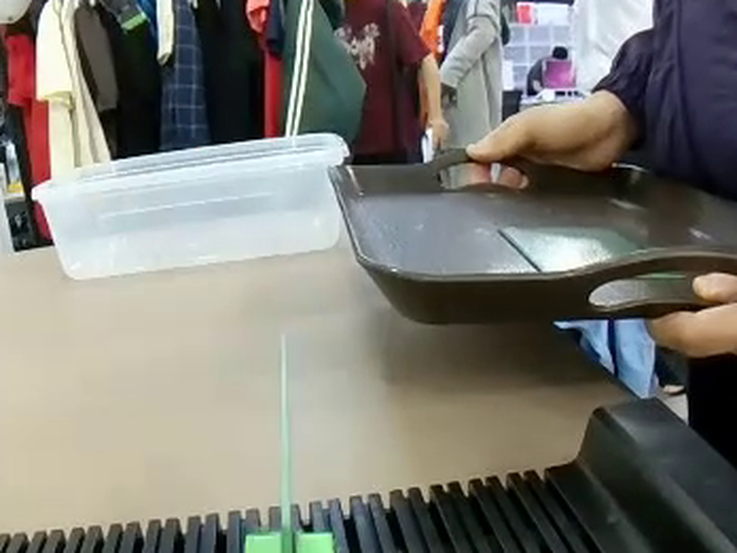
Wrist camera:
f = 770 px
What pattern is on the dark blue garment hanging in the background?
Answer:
A plaid check pattern.
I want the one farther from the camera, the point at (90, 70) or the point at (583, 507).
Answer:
The more distant is the point at (90, 70).
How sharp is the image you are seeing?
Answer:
Rather soft and slightly blurry.
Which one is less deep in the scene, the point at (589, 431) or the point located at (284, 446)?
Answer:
The closer one is the point at (589, 431).
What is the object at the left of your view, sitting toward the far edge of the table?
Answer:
It is a clear, rectangular plastic container.
